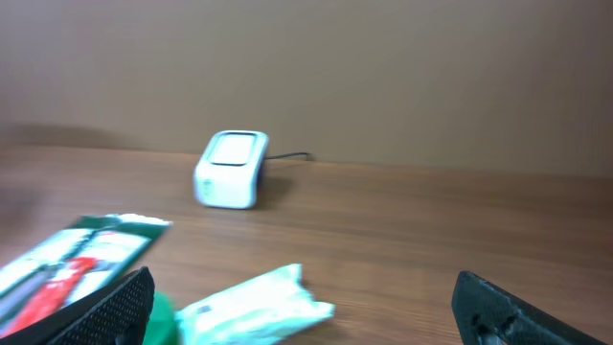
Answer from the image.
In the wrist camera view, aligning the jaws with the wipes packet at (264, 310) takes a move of 0.034 m to the left and 0.149 m down.
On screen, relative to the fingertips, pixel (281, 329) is lower.
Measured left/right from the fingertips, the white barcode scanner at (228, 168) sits 0.115 m to the left.
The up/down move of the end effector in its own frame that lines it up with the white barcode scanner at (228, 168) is 0.118 m down.
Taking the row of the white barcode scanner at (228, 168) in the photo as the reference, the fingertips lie below it.
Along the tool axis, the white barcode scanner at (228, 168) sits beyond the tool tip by 0.354 m.
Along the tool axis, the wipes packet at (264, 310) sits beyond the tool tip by 0.122 m.
